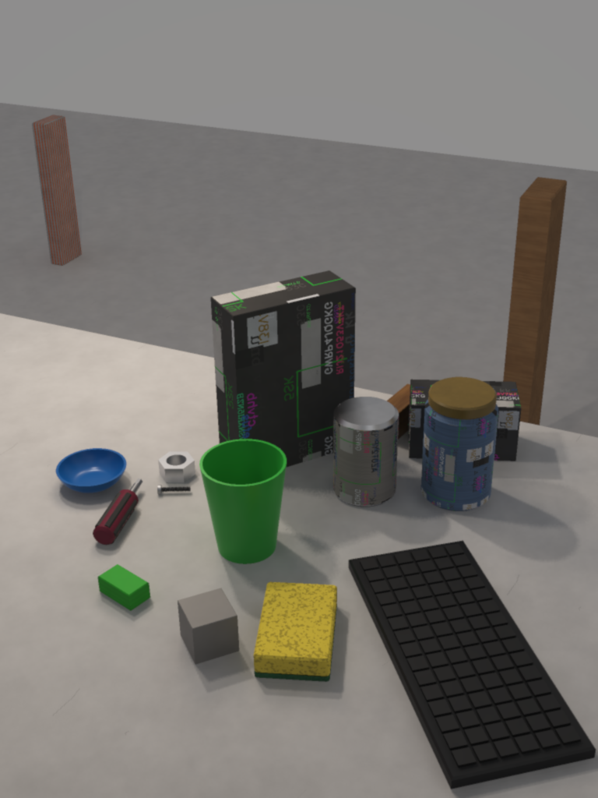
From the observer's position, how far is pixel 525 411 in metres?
2.852

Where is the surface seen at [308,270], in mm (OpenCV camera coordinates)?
(40, -524, 4308)

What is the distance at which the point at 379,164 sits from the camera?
18.205 ft

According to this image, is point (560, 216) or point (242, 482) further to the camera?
point (560, 216)

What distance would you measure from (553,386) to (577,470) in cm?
219.8

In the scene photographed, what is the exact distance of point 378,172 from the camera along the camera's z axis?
5422mm

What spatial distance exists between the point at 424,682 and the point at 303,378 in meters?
0.422

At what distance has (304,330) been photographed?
4.023 feet

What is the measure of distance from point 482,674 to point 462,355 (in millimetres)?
2713

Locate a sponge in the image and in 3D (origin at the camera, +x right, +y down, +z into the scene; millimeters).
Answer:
(296, 632), at (-3, 221, 1005)

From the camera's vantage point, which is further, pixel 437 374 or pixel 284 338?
pixel 437 374

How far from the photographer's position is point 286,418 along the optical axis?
1271 millimetres

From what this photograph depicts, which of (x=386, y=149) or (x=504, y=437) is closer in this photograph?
(x=504, y=437)

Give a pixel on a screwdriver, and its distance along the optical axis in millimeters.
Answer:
[117,515], 1180 millimeters

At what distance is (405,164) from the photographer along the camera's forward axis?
18.184 feet

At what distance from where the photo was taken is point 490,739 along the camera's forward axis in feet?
2.967

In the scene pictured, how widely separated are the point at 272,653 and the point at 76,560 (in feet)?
0.924

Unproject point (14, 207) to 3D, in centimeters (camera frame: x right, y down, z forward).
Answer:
(-135.1, -90.7, 502.8)

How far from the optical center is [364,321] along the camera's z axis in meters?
3.876
